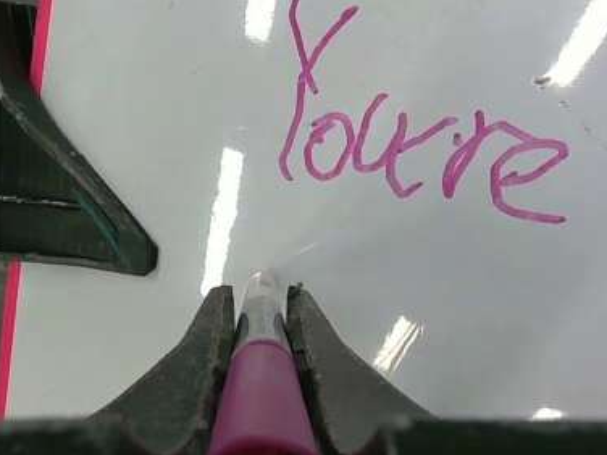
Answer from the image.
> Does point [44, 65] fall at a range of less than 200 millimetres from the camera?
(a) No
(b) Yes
(a)
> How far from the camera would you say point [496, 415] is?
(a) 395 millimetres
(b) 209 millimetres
(b)
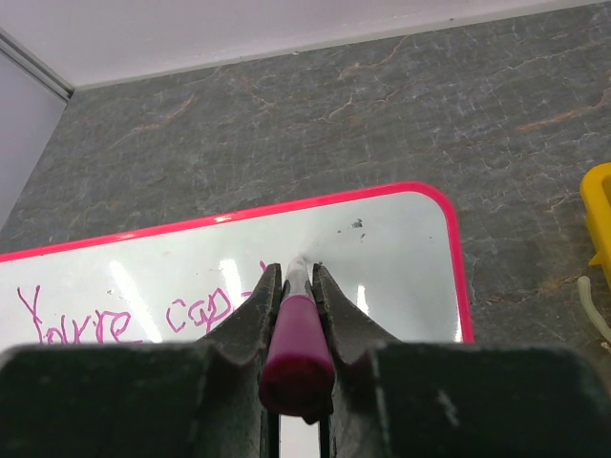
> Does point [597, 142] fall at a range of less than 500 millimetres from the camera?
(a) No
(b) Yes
(b)
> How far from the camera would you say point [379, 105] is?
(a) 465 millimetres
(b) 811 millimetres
(a)
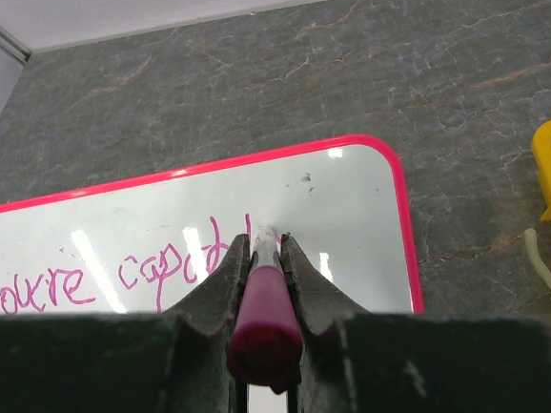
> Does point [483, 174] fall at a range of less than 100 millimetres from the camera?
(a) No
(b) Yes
(a)
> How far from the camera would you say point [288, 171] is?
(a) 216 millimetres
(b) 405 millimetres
(a)
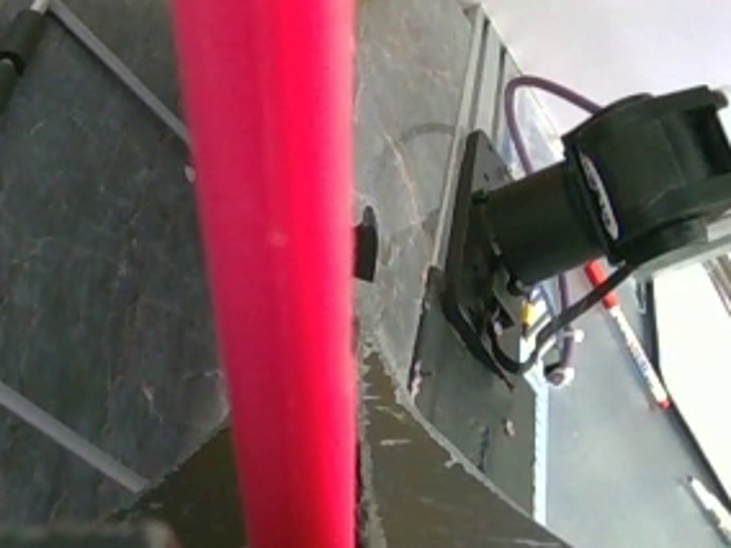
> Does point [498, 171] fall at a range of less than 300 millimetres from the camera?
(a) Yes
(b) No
(b)
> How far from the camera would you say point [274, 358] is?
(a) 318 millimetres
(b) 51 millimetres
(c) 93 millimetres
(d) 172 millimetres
(b)
